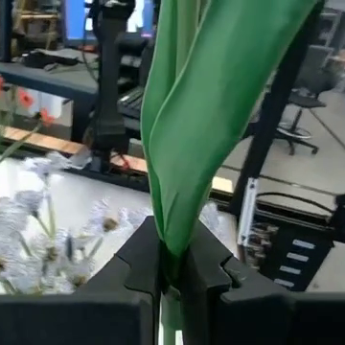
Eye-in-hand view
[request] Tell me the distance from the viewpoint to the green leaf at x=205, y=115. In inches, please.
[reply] 2.8 in
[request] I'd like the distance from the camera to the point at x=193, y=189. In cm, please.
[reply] 7.9 cm
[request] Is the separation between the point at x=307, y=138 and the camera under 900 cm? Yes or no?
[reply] yes
